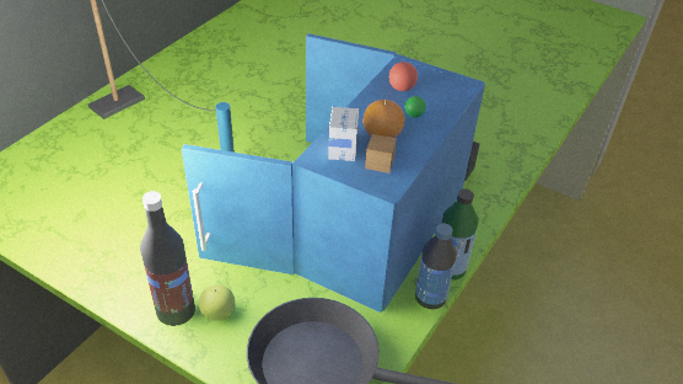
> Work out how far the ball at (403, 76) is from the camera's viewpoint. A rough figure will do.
Roughly 1.4 m.
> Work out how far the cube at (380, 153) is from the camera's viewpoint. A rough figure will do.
Roughly 1.2 m.
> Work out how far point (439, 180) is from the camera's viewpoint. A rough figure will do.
Roughly 1.4 m.
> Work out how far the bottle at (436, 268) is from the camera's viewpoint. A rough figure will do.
Roughly 1.3 m.
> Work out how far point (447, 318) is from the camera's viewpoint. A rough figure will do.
Roughly 2.4 m.
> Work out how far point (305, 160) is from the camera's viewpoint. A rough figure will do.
Roughly 1.3 m.
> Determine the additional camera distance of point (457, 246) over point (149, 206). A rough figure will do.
Roughly 0.2 m.
